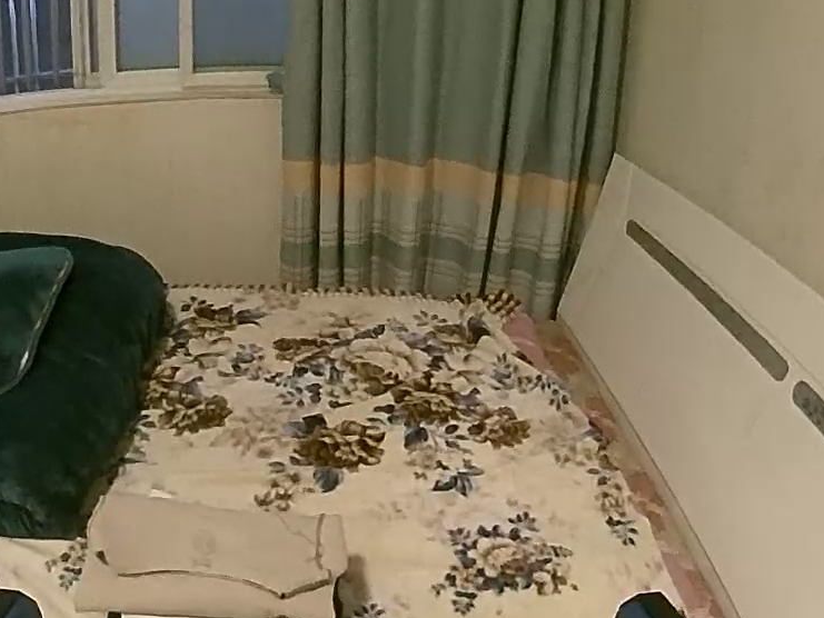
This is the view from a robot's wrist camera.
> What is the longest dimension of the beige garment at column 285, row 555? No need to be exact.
The span of the beige garment at column 285, row 555 along its longest direction is 0.33 metres.
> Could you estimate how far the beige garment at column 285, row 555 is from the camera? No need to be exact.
The beige garment at column 285, row 555 has a depth from the camera of 0.84 metres.
